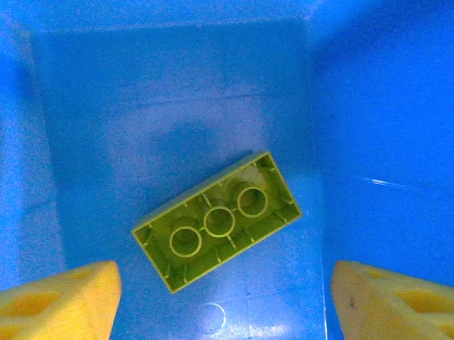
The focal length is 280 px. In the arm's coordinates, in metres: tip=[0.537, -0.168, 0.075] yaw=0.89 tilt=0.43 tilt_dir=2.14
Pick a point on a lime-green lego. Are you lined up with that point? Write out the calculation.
Lime-green lego: at (194, 233)
Spot straight below the gripper: (216, 252)
Gap right in the image ~ -0.008 m
Gap up in the image ~ 0.007 m
Image right, in the arm's axes = (cos(yaw), sin(yaw)) = (cos(0.89), sin(0.89)) = (0.629, 0.777)
Image up, in the arm's axes = (-sin(yaw), cos(yaw)) = (-0.777, 0.629)
Move = gap right * image right + gap up * image up = -0.008 * (0.629, 0.777) + 0.007 * (-0.777, 0.629) = (-0.010, -0.002) m
Target = tip + move = (0.537, -0.168) + (-0.010, -0.002) = (0.527, -0.170) m
Length of the move = sqrt((-0.010)**2 + (-0.002)**2) = 0.010 m
Lined up (within 0.02 m)? 0.010 < 0.02, so yes
